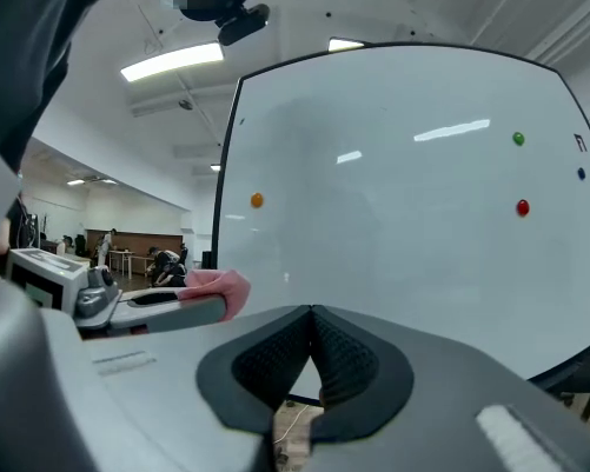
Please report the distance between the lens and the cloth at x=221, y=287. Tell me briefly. 17.1 centimetres or so.
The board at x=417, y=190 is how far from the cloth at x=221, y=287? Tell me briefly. Roughly 33.1 centimetres in a straight line.
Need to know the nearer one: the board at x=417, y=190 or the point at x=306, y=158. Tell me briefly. Looks like the board at x=417, y=190.
